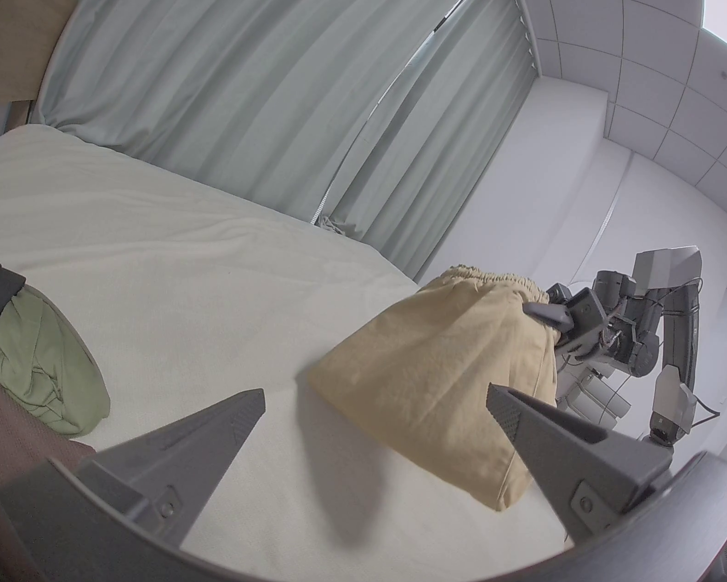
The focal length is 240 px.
What depth would a depth sensor at the camera report for pixel <267, 176>? Reply in plain English.

Close to 40.2 inches.

What depth would a depth sensor at the camera report for pixel <363, 250>? Reply in plain English.

Close to 56.7 inches.

What depth would a depth sensor at the camera report for pixel <394, 214>? Reply in plain English.

Close to 66.2 inches.

What depth would a depth sensor at the camera report for pixel <434, 143>? Reply in plain English.

Close to 56.7 inches.

What depth would a depth sensor at the camera report for pixel <337, 161>? Reply in plain English.

Close to 45.9 inches.

What depth would a depth sensor at the camera report for pixel <174, 407>? Reply in plain English.

Close to 7.1 inches.

